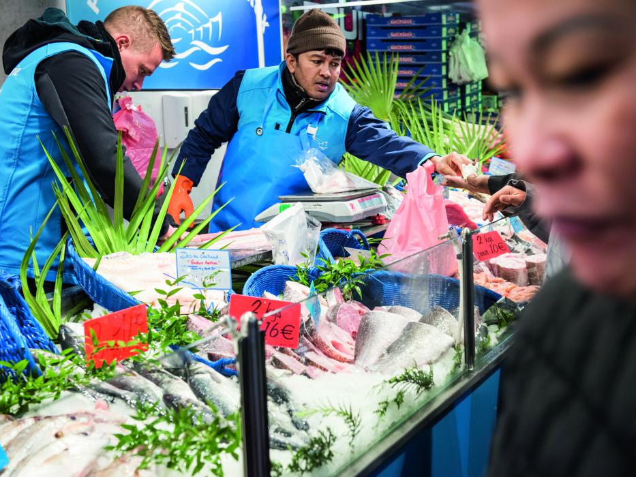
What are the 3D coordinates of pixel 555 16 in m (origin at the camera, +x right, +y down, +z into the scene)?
(0.12, -0.11, 0.37)

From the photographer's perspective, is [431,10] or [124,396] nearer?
[124,396]

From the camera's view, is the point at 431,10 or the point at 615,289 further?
the point at 431,10

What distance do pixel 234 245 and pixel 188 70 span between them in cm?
281

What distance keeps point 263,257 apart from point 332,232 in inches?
11.7

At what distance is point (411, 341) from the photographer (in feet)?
6.87

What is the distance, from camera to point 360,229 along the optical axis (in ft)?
11.6

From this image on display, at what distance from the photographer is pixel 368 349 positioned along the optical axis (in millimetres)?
1993

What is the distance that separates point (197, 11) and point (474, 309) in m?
3.78

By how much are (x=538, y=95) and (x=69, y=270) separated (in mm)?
2247

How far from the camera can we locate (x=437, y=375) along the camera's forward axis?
2170 millimetres

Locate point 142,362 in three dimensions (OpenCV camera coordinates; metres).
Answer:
(-0.34, 0.24, 1.42)

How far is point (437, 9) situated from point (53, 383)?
6212 mm

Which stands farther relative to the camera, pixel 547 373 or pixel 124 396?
pixel 124 396

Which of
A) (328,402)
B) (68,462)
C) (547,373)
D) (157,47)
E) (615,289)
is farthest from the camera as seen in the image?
(157,47)

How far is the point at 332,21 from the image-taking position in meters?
4.05

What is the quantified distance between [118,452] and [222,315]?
2.54ft

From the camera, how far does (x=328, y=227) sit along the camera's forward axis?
3.49 m

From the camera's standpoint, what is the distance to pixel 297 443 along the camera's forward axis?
1548mm

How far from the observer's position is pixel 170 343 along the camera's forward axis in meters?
1.83

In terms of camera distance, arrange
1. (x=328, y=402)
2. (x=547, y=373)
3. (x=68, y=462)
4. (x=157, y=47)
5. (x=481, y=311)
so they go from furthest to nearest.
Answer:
(x=157, y=47) → (x=481, y=311) → (x=328, y=402) → (x=68, y=462) → (x=547, y=373)

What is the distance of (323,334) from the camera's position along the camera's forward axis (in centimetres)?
188

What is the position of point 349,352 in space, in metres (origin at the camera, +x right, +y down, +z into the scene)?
(0.08, 0.31, 1.97)
